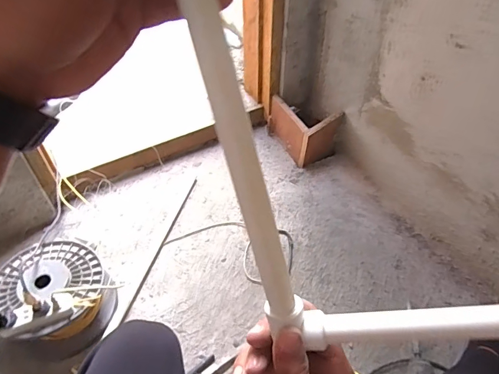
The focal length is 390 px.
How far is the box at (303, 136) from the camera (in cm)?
135.0
